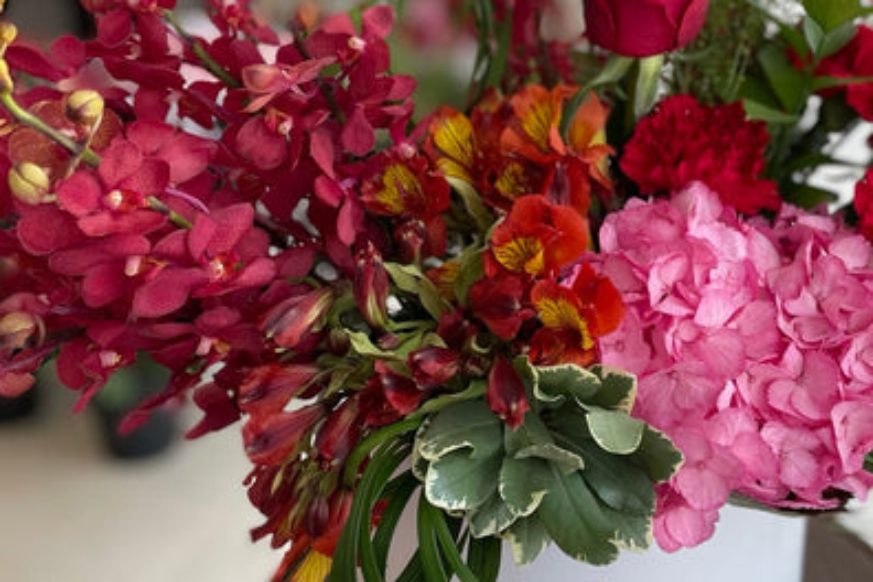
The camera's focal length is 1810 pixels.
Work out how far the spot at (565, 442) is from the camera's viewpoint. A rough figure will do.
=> Its depth is about 65 cm.
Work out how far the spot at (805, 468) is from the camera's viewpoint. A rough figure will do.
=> Its depth is about 66 cm.
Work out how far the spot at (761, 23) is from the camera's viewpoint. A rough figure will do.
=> Its depth is about 78 cm.
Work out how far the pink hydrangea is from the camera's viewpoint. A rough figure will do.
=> Its depth is about 66 cm.
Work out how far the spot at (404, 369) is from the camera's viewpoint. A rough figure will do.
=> Its depth is about 65 cm.
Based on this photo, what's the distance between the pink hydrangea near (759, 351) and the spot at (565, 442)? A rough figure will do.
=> About 8 cm apart.
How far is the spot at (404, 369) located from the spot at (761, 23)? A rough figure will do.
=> Approximately 24 cm.
